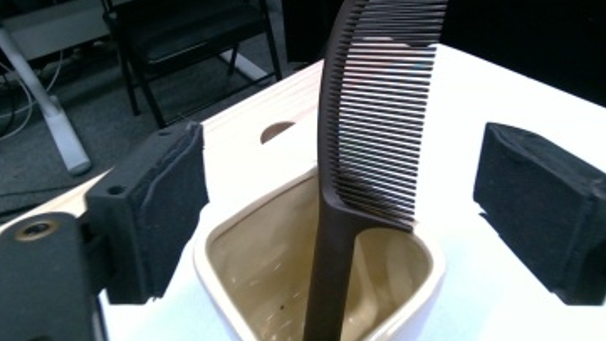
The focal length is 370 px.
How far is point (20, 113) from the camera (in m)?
1.467
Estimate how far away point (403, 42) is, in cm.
13.2
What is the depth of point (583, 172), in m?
0.077
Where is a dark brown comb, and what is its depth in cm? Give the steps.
Location: (380, 101)
Opposite edges: (317, 145), (418, 162)
Size in pixels = √((418 − 317)² + (162 − 145)²) = 102 px
Physical size ≈ 4.1 cm
Depth = focal length × physical size ÷ size in pixels = 370 × 4.1 ÷ 102 = 14.9 cm
